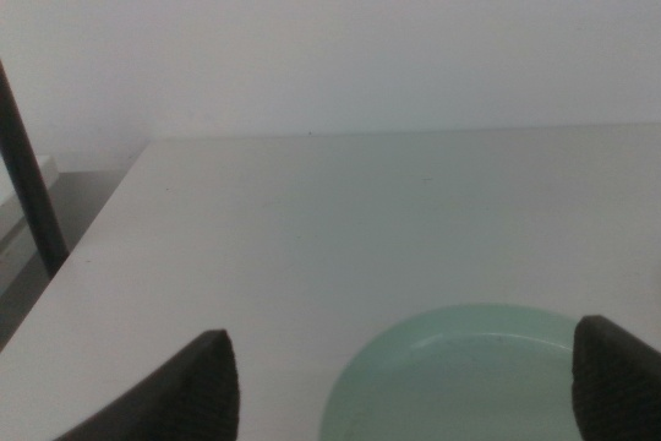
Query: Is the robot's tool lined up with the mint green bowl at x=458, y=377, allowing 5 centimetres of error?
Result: No.
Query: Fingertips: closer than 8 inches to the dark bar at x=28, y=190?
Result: No.
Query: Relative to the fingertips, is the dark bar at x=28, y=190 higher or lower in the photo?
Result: In the photo, the dark bar at x=28, y=190 appears higher than the fingertips.
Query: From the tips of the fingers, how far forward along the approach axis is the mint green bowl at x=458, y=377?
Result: Looking down the gripper's axis, the fingertips are behind the mint green bowl at x=458, y=377 by 15.7 centimetres.
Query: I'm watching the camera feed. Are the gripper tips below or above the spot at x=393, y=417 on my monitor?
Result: The gripper tips appear above the spot at x=393, y=417 in the picture.
